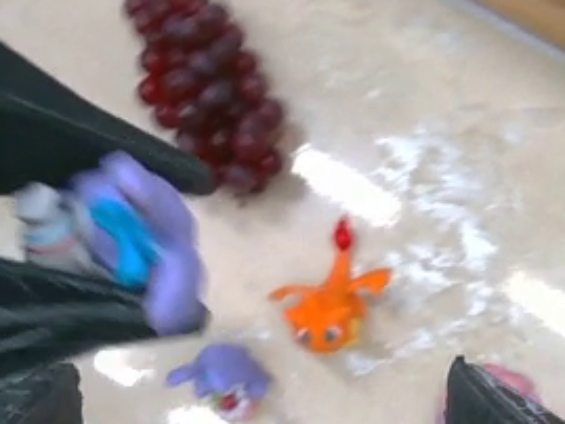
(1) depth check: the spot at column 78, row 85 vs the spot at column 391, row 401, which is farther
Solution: The spot at column 78, row 85
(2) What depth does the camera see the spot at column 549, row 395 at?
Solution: 481 mm
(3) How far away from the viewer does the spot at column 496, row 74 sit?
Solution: 532 mm
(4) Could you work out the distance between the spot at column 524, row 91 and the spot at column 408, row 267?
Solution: 131 mm
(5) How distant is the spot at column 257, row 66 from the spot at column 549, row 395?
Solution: 275 mm
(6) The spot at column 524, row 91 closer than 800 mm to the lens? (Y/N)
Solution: Y
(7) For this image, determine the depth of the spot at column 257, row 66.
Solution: 548 mm
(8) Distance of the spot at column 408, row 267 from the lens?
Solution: 519 mm
